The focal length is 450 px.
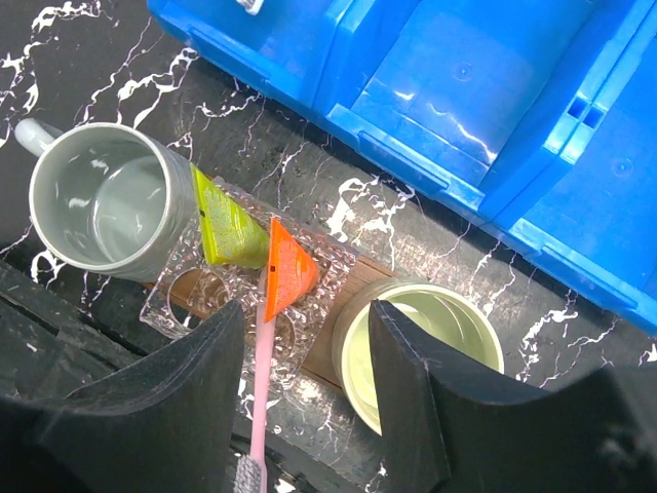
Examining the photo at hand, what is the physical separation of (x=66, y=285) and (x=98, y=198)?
0.323 ft

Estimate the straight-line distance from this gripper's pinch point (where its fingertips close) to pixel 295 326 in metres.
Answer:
0.115

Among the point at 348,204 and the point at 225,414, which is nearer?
the point at 225,414

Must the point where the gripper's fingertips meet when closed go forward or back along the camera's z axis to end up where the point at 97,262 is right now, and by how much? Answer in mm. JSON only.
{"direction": "forward", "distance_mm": 131}

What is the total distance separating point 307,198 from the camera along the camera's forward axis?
376 millimetres

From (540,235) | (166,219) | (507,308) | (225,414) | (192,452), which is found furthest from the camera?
(507,308)

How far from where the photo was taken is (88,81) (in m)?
0.389

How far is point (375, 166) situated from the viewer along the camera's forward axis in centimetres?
37.8

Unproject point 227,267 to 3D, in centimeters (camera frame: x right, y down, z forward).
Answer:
(-6.0, 1.3, 26.3)

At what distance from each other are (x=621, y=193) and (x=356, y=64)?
0.242 meters

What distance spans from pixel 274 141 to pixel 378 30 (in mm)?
122

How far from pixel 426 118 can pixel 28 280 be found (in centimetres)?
37.1

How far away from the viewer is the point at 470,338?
26.3 cm

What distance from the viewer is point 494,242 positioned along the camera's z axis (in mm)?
371

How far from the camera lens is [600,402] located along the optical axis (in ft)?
0.120

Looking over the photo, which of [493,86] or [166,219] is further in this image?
[493,86]

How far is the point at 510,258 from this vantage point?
369mm

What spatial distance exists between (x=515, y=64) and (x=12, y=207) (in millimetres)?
453

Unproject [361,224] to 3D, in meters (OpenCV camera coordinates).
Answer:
(0.028, -0.018, 0.373)

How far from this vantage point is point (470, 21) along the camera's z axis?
38.8 centimetres

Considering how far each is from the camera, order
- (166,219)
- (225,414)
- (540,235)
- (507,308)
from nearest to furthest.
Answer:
(225,414) → (166,219) → (540,235) → (507,308)

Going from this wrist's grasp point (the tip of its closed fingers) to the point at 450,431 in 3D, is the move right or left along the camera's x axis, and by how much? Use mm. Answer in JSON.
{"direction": "right", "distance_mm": 30}

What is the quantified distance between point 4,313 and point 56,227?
0.528 feet

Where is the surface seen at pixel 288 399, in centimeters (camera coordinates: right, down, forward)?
(-3.2, 12.4, 36.0)

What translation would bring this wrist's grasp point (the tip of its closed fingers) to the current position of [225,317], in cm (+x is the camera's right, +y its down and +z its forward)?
(-1.5, 0.1, -2.7)

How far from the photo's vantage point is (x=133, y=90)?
1.271 ft

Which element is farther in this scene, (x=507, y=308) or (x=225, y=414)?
(x=507, y=308)
